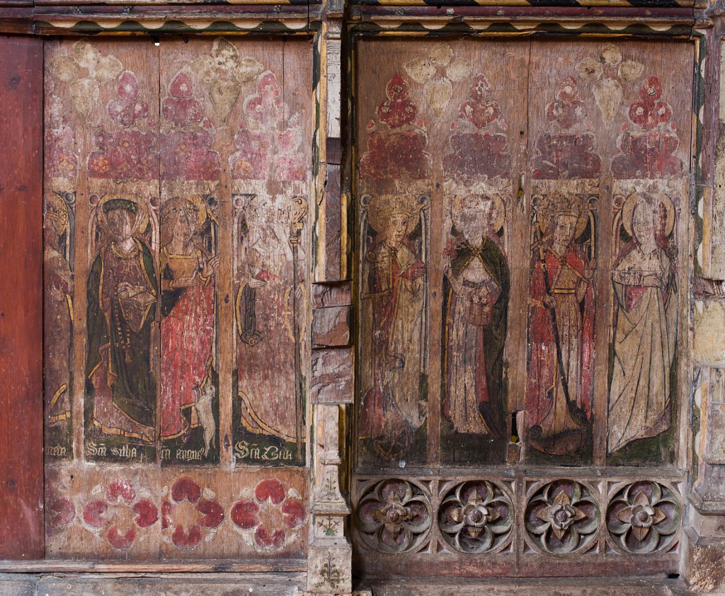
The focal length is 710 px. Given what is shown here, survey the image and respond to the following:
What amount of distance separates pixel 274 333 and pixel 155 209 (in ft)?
3.12

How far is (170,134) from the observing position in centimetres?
391

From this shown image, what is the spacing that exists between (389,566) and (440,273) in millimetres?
1662

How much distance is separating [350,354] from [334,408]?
0.30 meters

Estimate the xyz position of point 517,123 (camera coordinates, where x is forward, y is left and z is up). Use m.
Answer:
(3.90, -0.85, 0.96)

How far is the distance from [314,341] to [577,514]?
177cm

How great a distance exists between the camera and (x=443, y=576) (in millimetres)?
3961

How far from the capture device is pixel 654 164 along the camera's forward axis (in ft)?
12.9

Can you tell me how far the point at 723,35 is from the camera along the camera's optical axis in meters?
3.69

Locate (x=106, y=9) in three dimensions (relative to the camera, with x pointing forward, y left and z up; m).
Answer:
(3.77, 1.36, 1.53)

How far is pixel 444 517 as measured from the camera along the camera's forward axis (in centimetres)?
396

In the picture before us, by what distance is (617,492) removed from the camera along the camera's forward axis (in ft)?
12.9

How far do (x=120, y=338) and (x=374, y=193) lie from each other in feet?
5.34

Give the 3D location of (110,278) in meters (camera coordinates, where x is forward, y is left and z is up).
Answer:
(3.94, 1.40, 0.11)

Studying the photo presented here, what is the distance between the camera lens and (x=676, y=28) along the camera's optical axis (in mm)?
3797

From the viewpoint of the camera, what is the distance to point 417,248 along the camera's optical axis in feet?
12.9

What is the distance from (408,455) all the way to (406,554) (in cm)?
55

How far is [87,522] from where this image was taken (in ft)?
13.1
